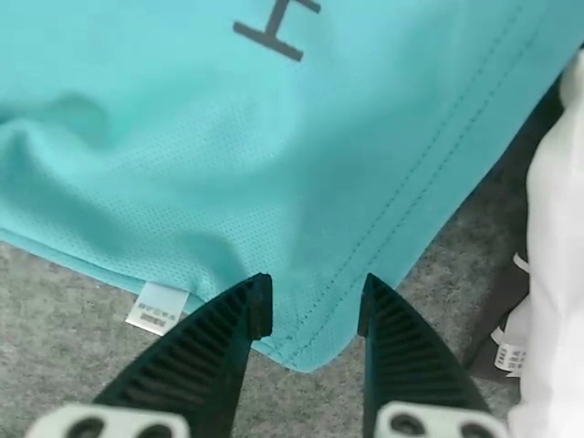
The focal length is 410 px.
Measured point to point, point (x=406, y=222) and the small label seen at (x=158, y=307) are 9 centimeters apart.
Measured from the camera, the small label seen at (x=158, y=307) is 15 centimeters away.
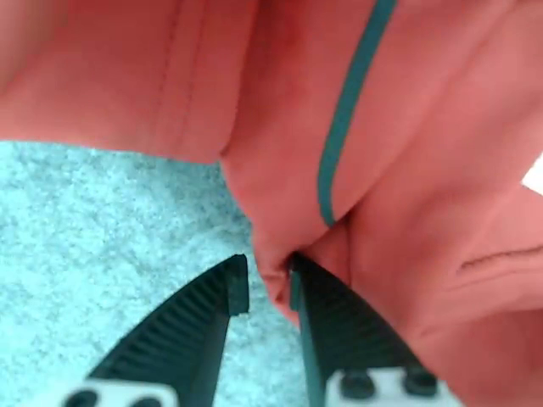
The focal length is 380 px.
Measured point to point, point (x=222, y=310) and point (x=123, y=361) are 3 centimeters apart.
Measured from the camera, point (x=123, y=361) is 9 centimeters away.
